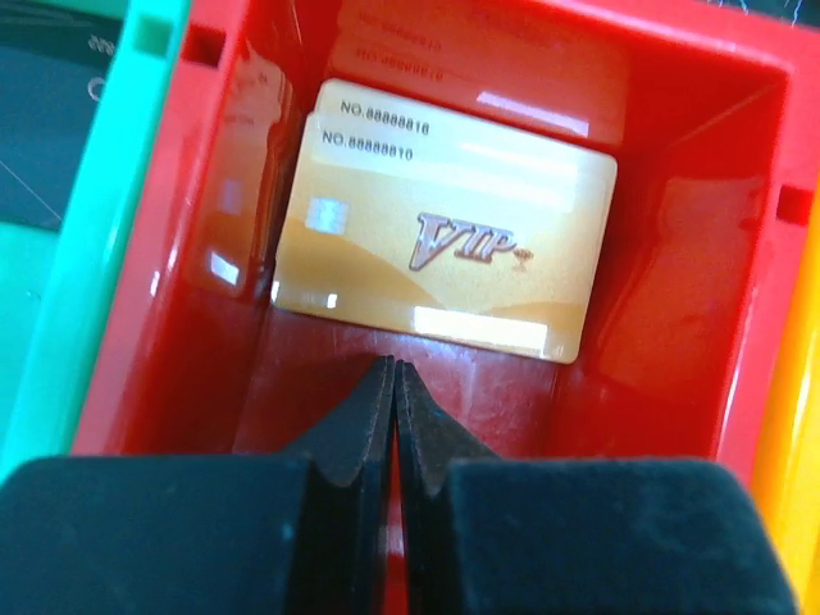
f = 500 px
How long is it, the cream-yellow credit card @ (x=417, y=236) in mm? No need to be exact.
85 millimetres
Looking at the cream-yellow credit card @ (x=417, y=236), how wide is it in mm? No need to be exact.
52 millimetres
Give me the depth of the cream-yellow credit card @ (x=417, y=236). [mm] No need to be exact.
135 millimetres
